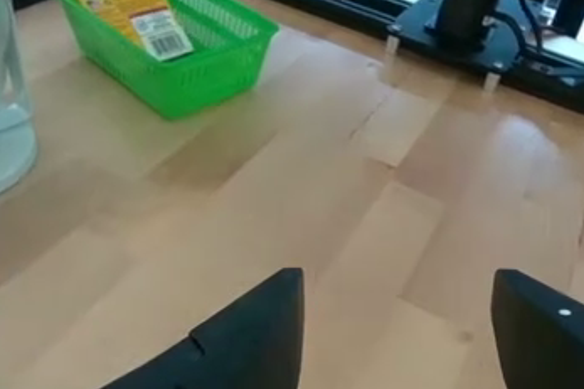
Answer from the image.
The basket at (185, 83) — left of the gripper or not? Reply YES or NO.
YES
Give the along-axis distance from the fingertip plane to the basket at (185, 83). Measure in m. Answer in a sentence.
Depth-wise, along the approach, the basket at (185, 83) lies in front of the fingers by 0.302 metres.
